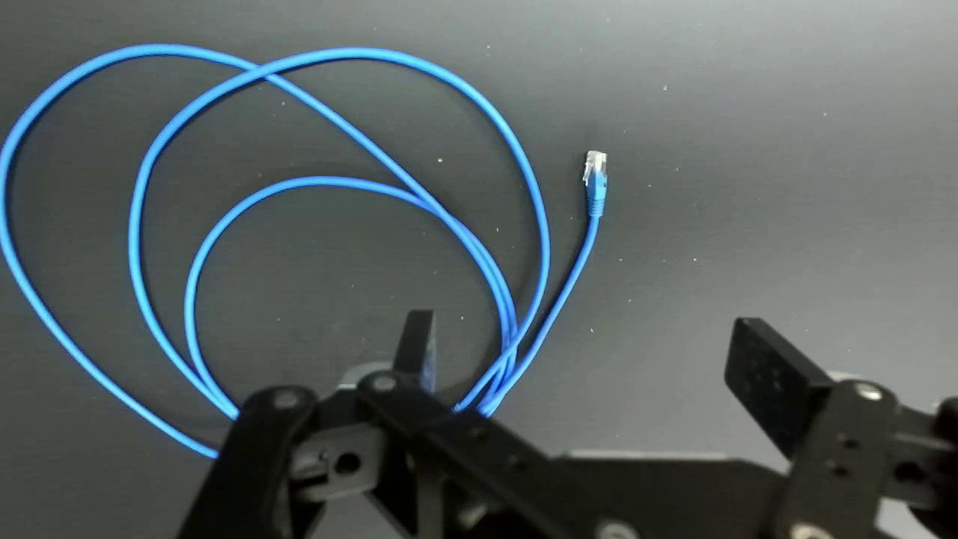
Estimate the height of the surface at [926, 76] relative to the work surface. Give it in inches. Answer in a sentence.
It's 0.0 in up.

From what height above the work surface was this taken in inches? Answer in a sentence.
The camera is at 13.9 in.

